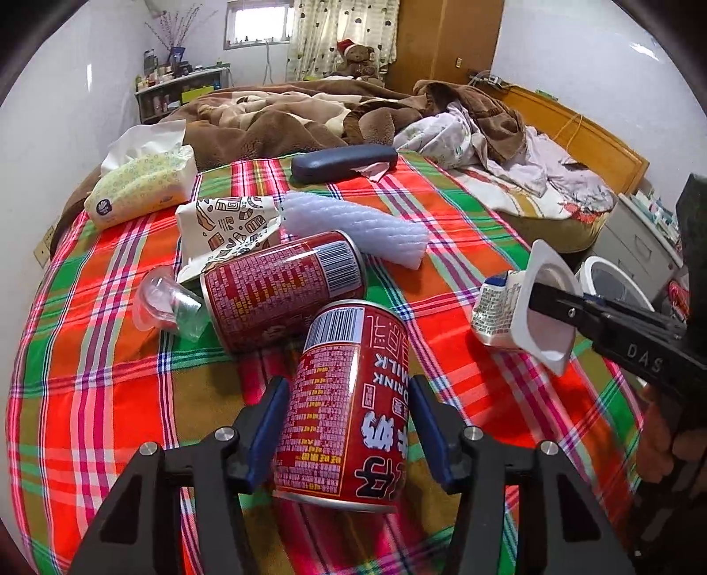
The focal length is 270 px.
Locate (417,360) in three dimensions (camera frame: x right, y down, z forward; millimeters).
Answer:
(41, 31, 159)

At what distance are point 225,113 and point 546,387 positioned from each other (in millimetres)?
823

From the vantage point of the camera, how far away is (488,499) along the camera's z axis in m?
0.048

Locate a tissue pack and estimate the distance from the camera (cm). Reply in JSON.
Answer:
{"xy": [142, 186], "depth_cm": 20.4}

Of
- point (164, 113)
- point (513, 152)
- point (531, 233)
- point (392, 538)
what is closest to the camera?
point (392, 538)

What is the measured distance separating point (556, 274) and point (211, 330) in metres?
0.212

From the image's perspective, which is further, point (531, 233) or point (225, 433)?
point (531, 233)

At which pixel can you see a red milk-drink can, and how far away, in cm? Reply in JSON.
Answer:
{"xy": [342, 406], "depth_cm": 8.9}

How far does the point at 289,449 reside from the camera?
8.4 cm

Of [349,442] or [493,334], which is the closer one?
[349,442]

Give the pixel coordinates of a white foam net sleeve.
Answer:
[353, 225]

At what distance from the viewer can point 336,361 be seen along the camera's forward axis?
0.101m

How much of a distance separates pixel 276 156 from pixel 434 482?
0.495 metres

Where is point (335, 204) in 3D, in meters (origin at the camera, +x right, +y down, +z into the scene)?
(-0.010, -0.074, 0.181)

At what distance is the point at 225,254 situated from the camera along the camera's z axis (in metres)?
0.174

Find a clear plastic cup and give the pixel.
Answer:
(159,300)

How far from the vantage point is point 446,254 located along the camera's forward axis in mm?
225

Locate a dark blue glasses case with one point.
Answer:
[344, 162]

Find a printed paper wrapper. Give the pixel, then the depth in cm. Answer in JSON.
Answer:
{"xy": [225, 225], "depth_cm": 18.2}

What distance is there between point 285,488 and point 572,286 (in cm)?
18.2

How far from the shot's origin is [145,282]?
12.5 cm

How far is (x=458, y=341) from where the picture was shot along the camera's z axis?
0.170 metres

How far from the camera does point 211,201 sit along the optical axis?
173 mm
